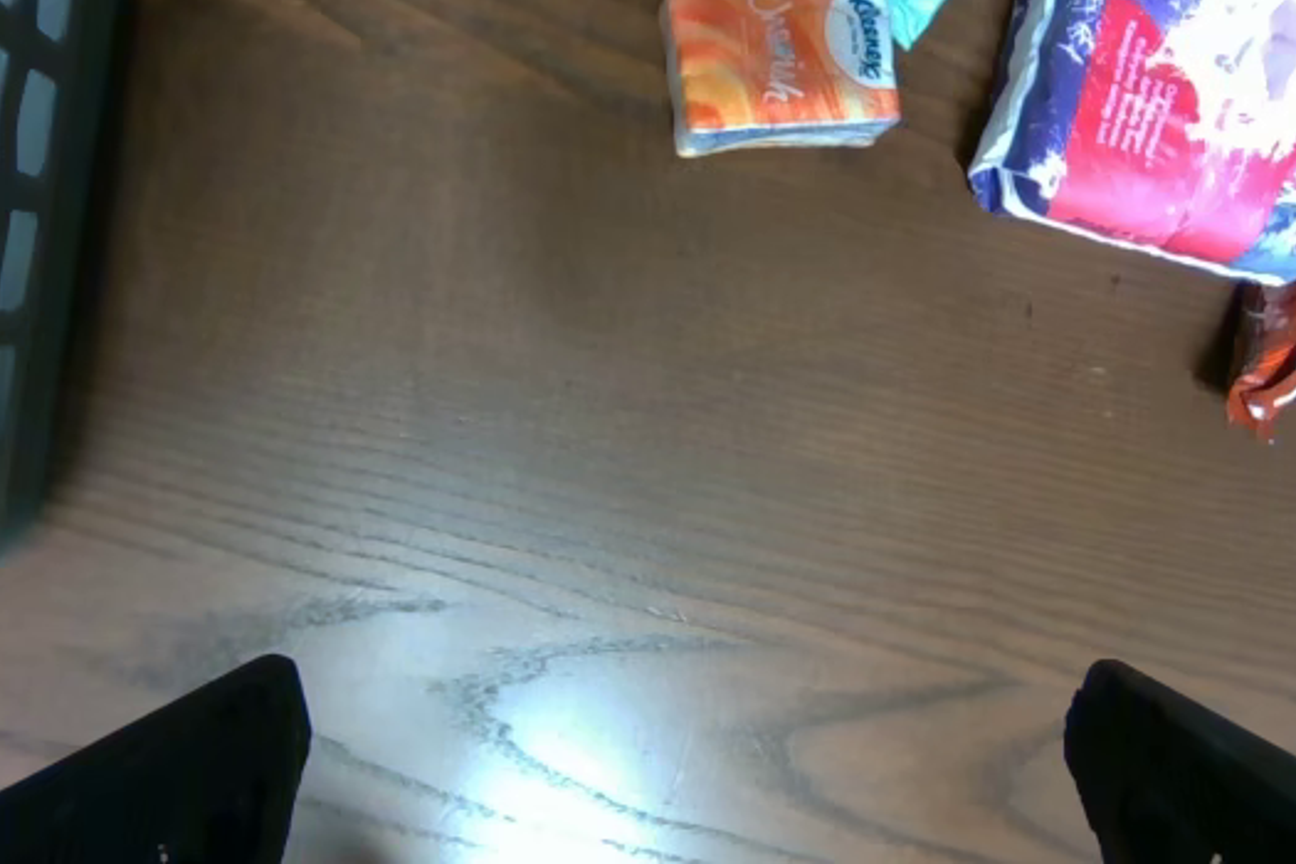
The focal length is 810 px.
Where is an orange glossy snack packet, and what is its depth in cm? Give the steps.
Pixel: (778, 40)
Edge pixels: (670, 66), (892, 53)
Size in the image = sqrt((892 - 670)^2 + (66 - 53)^2) = 222 px
Actual size: about 7.3 cm
Distance from the camera = focal length * actual size / size in the image = 810 * 7.3 / 222 = 26.6 cm
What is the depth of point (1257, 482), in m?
0.328
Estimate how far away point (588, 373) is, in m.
0.287
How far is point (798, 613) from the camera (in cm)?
30.7
